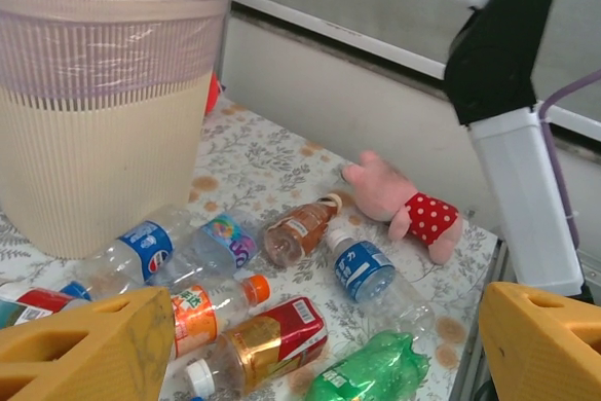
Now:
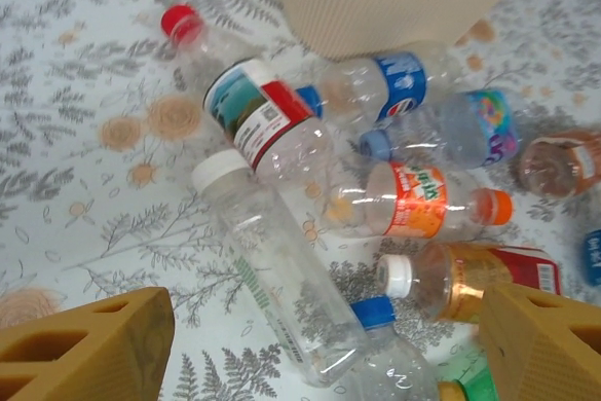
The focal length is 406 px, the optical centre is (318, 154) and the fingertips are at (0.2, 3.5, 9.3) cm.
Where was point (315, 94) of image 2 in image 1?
[78, 285]
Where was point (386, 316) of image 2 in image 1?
out of view
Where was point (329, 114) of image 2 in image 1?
[97, 294]
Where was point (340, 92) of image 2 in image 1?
[99, 273]
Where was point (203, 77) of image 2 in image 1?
out of view
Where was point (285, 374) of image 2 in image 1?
out of view
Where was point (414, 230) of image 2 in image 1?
[198, 336]
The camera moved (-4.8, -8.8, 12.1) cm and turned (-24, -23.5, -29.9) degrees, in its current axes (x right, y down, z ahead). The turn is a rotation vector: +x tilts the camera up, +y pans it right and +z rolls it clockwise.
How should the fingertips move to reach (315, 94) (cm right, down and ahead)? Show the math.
Match in image 1: (78, 285)
Lens distortion: small
Without the rotation = (78, 285) rotated by (24, 23.5, 29.9) degrees = (276, 31)
Parallax in y = 31 - 94 = -63 px
Pixels from centre = 31 - 154 = -123 px
Depth = (focal length * move down - pixels from centre * move ahead) / parallax = (406 * (-8.8) - (-123) * 12.1) / (-63) = (-3572.8 - (-1488.3)) / (-63) = -2084.5 / (-63) = 33.1 cm
Right of the camera = (x - centre x) * depth / focal length = (315 - 318) * 33.1 / 406 = -0.2 cm
Down from the camera = (y - centre y) * depth / focal length = (94 - 154) * 33.1 / 406 = -4.9 cm
Offset = (right, down, depth) - fingertips = (-0.2, -4.9, 33.1) - (0.2, 3.5, 9.3) = (-0.4, -8.4, 23.8) cm
Is that point where the fingertips would close? no
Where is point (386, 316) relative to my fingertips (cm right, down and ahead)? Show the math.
Match in image 1: out of view, so can't triangulate
Depth ≈ 27.3 cm
Right of the camera = (x - centre x) * depth / focal length = (386 - 318) * 27.3 / 406 = 4.6 cm
Down from the camera = (y - centre y) * depth / focal length = (316 - 154) * 27.3 / 406 = 10.9 cm
Offset = (right, down, depth) - fingertips = (4.6, 10.9, 27.3) - (0.2, 3.5, 9.3) = (4.4, 7.4, 18.0) cm
Is that point where the fingertips would close? no
